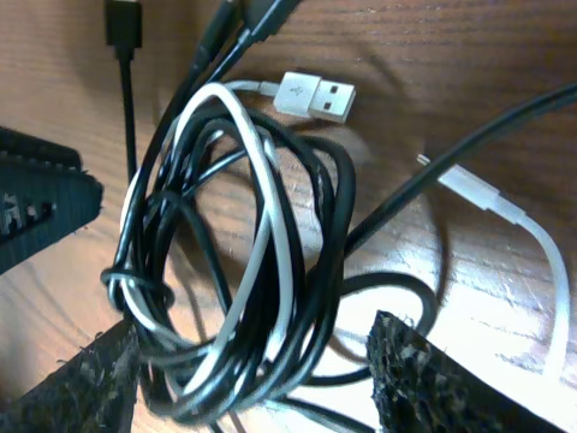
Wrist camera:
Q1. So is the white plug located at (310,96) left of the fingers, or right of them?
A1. It's right for the white plug located at (310,96).

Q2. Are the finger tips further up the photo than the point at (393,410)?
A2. Yes.

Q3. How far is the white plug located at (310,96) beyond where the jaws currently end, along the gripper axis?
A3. Roughly 2.8 in.

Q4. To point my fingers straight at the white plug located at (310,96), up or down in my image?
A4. Nudge it up.

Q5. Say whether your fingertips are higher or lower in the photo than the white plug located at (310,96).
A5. The fingertips are lower in the photo.

